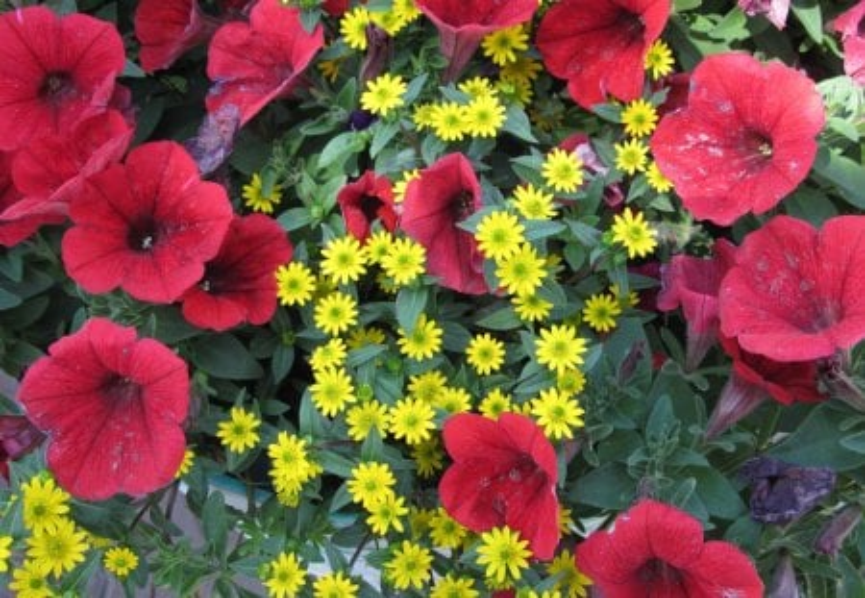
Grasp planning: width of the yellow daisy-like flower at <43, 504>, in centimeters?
2.0 centimeters, roughly.

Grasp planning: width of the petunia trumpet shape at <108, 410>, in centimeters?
The petunia trumpet shape at <108, 410>: about 6.7 centimeters.

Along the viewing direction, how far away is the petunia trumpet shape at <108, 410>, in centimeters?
Maybe 73.3 centimeters.

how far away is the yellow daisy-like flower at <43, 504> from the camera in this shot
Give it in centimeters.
About 71.7 centimeters from the camera.

